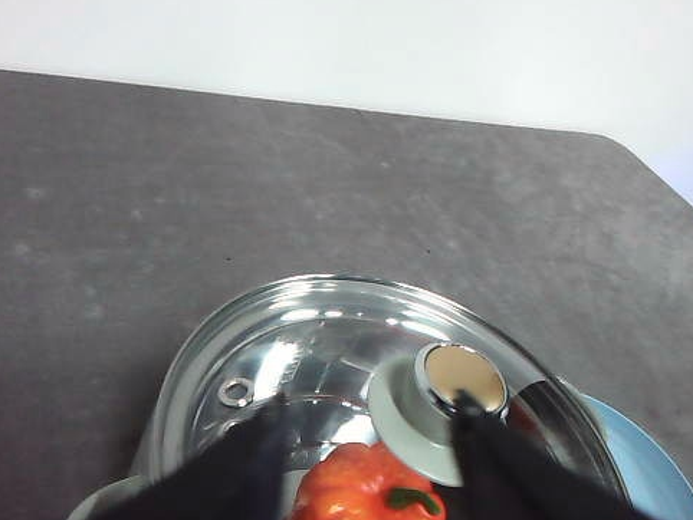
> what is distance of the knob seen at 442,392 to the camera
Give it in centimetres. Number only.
26.8
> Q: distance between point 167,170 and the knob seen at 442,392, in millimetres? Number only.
465
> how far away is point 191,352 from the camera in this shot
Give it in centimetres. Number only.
31.6
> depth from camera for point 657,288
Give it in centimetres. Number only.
80.3
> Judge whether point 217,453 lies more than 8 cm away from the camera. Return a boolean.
True
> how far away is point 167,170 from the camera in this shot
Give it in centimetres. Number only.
65.4
